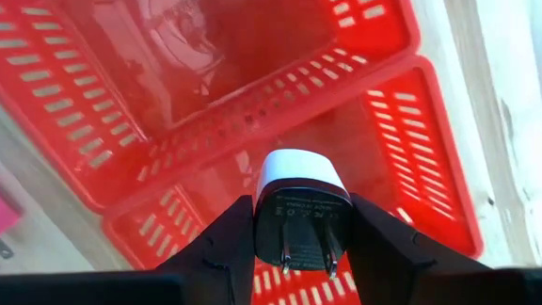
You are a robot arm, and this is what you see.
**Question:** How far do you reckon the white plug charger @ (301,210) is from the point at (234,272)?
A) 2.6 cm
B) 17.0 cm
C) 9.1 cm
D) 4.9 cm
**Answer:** A) 2.6 cm

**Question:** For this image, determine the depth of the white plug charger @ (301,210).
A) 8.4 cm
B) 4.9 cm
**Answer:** A) 8.4 cm

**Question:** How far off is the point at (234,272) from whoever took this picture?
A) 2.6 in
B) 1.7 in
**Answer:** A) 2.6 in

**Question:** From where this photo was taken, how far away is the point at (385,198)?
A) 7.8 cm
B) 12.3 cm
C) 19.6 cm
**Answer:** C) 19.6 cm

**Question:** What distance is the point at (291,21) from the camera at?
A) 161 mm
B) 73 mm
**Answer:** A) 161 mm

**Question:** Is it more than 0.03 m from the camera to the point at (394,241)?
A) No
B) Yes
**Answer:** B) Yes

